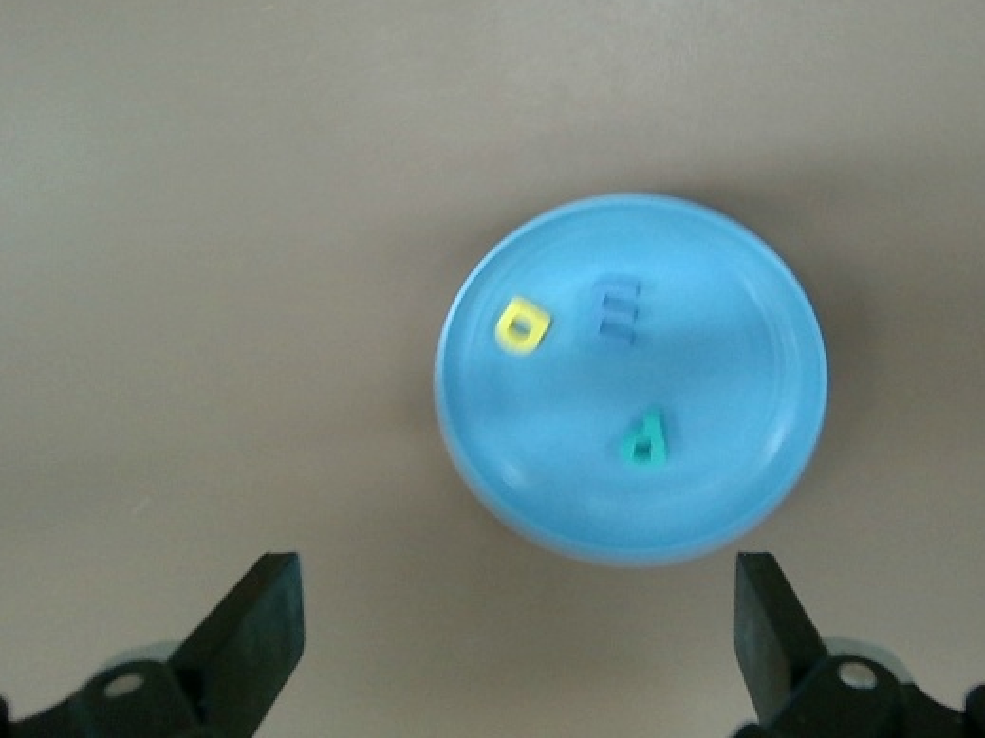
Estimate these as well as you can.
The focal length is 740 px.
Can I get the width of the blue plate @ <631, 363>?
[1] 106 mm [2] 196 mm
[2] 196 mm
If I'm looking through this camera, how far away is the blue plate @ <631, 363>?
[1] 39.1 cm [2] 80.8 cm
[1] 39.1 cm
